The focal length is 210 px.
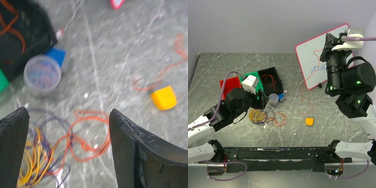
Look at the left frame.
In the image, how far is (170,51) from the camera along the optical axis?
506mm

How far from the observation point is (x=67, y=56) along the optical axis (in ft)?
1.276

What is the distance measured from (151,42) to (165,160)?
46.9 cm

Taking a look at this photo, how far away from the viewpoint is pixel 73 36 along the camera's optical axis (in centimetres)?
43.4

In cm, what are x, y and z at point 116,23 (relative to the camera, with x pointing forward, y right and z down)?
(48.0, 5.0, -16.2)

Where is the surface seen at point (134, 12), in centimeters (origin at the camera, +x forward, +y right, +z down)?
(50.9, 9.8, -19.7)

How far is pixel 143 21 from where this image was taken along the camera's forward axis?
1.670ft

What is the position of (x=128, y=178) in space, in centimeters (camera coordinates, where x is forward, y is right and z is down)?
(9.8, 1.5, 3.8)

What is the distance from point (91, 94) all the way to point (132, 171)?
0.318m

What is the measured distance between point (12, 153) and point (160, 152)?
7.6cm

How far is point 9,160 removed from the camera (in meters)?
0.105

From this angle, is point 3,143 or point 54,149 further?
point 54,149

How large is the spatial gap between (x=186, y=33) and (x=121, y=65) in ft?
0.725

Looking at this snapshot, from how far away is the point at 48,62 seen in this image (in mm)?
341

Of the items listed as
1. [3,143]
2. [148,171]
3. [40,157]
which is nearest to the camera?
[148,171]

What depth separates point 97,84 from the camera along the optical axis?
417 millimetres

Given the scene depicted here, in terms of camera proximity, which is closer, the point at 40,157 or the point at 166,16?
the point at 40,157

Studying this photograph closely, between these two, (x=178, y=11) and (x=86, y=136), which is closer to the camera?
(x=86, y=136)

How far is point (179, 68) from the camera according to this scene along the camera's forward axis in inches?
19.58

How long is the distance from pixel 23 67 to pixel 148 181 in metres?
0.315

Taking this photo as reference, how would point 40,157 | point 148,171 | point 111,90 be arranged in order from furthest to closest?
point 111,90
point 40,157
point 148,171

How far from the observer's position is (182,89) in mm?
481

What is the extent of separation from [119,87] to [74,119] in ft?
0.386
